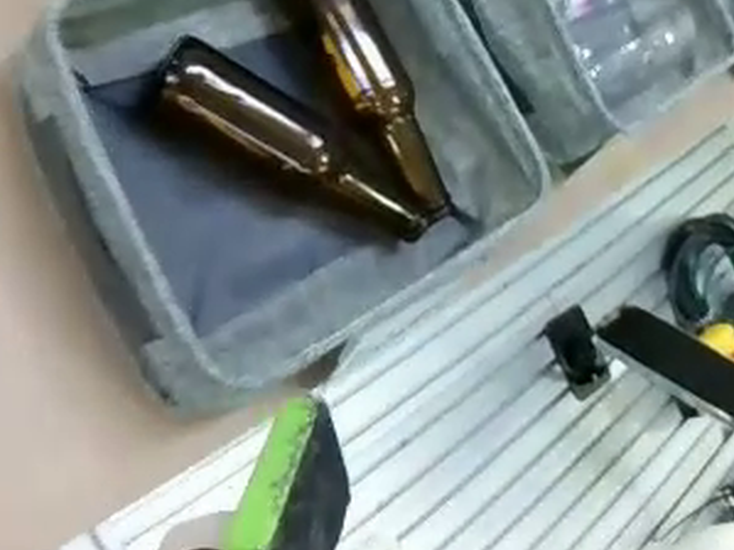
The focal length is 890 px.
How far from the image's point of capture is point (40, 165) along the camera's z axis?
476 millimetres

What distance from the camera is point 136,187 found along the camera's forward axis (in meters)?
0.501

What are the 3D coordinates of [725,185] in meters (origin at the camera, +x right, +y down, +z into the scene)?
(0.461, -0.109, 1.079)

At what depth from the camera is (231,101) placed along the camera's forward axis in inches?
19.90

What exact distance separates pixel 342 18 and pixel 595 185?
283 millimetres

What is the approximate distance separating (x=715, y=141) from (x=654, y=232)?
0.214 m

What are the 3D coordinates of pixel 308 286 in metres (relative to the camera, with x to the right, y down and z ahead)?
(-0.036, 0.007, 0.548)

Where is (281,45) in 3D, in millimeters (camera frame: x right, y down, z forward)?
(-59, -153, 582)

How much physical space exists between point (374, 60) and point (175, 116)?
14.0cm

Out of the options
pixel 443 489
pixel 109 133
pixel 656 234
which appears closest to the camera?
pixel 109 133

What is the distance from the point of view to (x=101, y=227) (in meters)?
0.439

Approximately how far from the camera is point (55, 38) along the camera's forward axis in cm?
40.7

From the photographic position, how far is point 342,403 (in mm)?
700

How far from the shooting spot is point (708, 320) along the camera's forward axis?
95.4 centimetres

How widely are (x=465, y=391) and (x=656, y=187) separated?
0.390 meters

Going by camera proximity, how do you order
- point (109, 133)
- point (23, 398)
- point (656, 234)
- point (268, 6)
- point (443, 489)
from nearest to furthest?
point (23, 398), point (109, 133), point (268, 6), point (443, 489), point (656, 234)

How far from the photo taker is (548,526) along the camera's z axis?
0.783 metres

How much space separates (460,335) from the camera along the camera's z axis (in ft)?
2.576

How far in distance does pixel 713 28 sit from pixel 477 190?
0.350m

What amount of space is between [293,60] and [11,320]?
258 millimetres

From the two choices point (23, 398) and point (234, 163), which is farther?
point (234, 163)

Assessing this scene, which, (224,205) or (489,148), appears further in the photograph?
(489,148)

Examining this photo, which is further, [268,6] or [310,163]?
[268,6]
